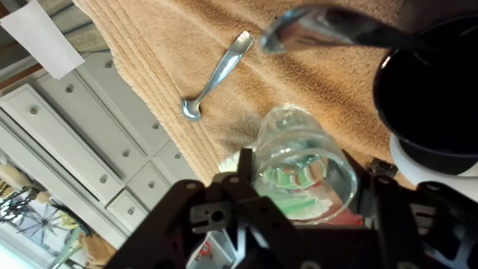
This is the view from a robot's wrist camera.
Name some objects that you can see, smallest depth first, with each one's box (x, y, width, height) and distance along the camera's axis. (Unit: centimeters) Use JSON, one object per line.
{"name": "dark blue mug", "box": [373, 13, 105, 148], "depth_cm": 16.3}
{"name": "brown towel", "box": [74, 0, 329, 183], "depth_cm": 36.3}
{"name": "silver spoon", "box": [181, 31, 73, 90], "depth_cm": 40.5}
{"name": "white paper", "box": [0, 0, 84, 79], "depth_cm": 107.5}
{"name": "white drawer cabinet", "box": [0, 84, 122, 119], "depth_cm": 123.1}
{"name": "white drawer cabinet", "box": [37, 73, 109, 108], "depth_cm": 141.9}
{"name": "brown towel", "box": [78, 232, 38, 37], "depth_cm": 152.2}
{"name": "white drawer cabinet", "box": [106, 190, 41, 42], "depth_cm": 153.0}
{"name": "white drawer cabinet", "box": [77, 53, 93, 103], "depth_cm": 155.6}
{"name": "white drawer cabinet", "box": [128, 162, 42, 48], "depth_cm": 169.7}
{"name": "white drawer cabinet", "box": [153, 140, 45, 45], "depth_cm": 187.5}

